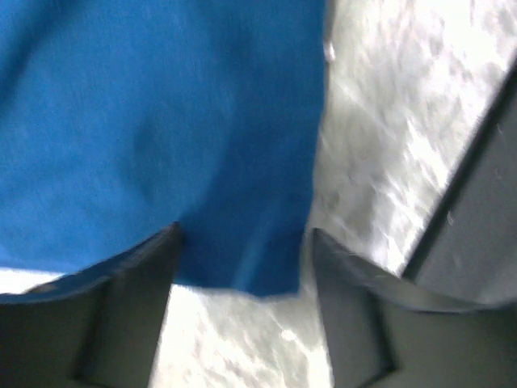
The sideways correction needed to align the end effector with the blue cloth seen at (151,113) is four centimetres left.
Counting only the direction the gripper points, the blue cloth seen at (151,113) is ahead of the jaw tips by four centimetres.
